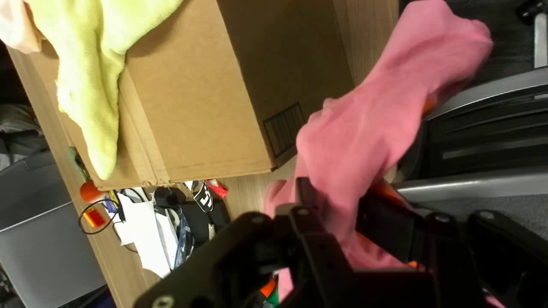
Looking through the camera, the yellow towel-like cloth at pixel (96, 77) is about 33.8 cm away.
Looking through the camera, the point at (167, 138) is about 35.3 cm away.
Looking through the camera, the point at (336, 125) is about 15.5 cm away.
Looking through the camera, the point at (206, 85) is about 29.5 cm away.
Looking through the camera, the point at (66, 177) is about 120.7 cm away.
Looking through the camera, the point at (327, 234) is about 10.4 cm away.
